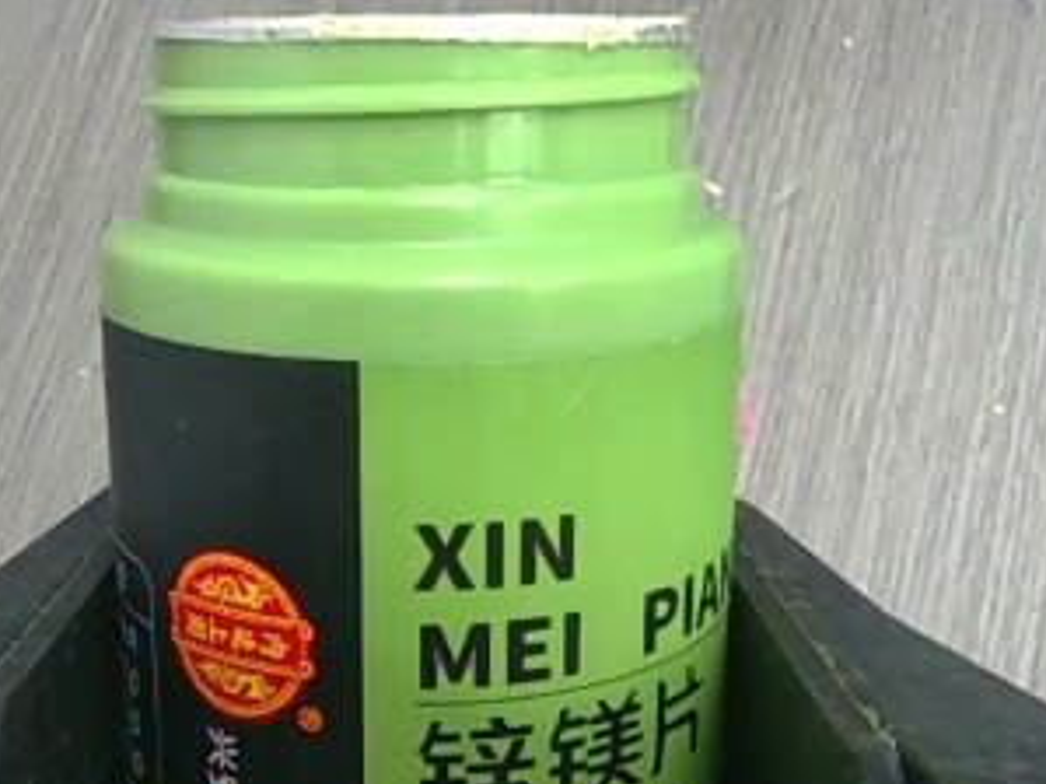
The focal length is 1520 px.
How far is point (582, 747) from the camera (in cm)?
8.4
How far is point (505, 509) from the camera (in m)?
0.10
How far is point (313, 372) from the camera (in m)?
0.10
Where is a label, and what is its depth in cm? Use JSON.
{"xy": [421, 540], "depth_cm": 9.6}
